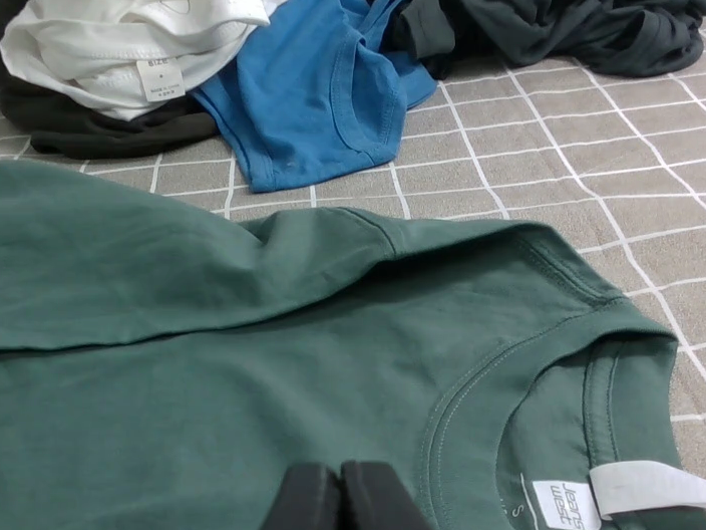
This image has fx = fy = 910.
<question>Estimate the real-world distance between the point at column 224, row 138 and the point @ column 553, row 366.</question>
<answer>29.4 centimetres</answer>
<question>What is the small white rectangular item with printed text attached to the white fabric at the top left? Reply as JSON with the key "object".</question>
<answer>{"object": "clothing label"}</answer>
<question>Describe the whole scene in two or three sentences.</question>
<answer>A green garment with a round neckline lies across the foreground on a grey fabric surface with a white grid pattern. Behind it are crumpled white, blue and dark garments. The dark tips of a gripper show at the bottom edge.</answer>
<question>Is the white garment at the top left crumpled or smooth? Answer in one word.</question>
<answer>Crumpled</answer>
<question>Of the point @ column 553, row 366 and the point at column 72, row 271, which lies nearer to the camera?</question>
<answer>The point @ column 553, row 366</answer>
